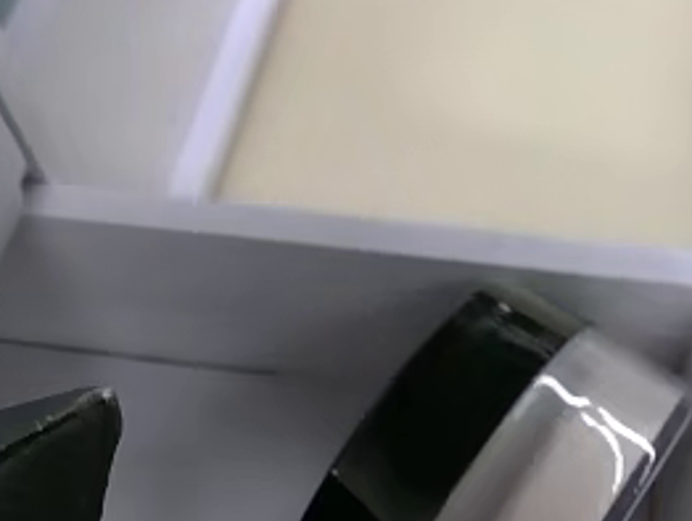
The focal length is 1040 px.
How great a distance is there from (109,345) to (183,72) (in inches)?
2.11

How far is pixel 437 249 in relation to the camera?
12.4 centimetres

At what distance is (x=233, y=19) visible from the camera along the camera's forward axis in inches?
8.05

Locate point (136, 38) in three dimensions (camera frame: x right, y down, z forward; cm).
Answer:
(-3.3, -3.5, 16.6)

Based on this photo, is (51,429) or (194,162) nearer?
(51,429)

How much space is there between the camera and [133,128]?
0.166 m

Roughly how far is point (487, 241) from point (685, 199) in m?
0.085

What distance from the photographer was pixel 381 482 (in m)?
0.106

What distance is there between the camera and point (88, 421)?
0.091 metres

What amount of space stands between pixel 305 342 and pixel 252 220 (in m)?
0.024

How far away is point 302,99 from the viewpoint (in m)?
0.221

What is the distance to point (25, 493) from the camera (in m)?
0.076

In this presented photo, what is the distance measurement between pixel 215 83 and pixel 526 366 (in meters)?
0.106

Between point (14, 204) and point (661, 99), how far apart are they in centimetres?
13.7

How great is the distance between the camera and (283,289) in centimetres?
13.5

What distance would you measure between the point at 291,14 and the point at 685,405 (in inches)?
5.88

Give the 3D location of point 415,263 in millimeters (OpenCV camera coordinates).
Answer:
(8, 0, 125)

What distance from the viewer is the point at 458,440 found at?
10.6 cm

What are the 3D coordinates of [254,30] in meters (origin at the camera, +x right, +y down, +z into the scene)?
(-0.018, -0.045, 0.209)
